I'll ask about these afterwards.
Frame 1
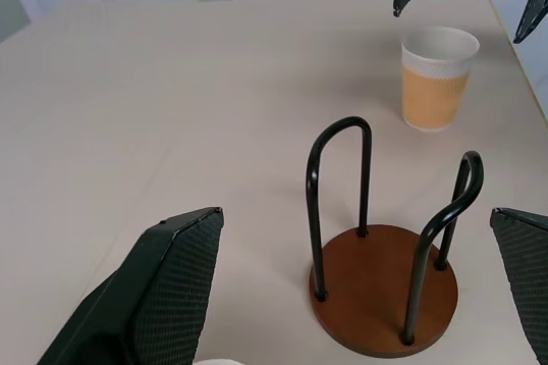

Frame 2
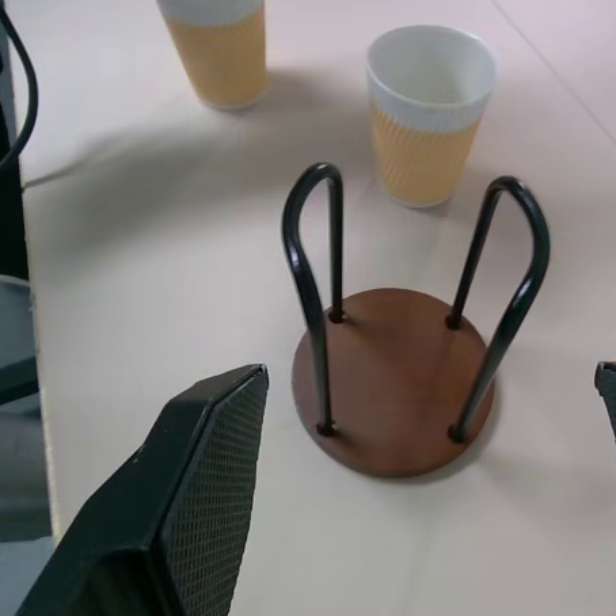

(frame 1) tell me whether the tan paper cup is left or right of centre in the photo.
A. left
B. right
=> B. right
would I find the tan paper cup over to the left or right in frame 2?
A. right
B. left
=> A. right
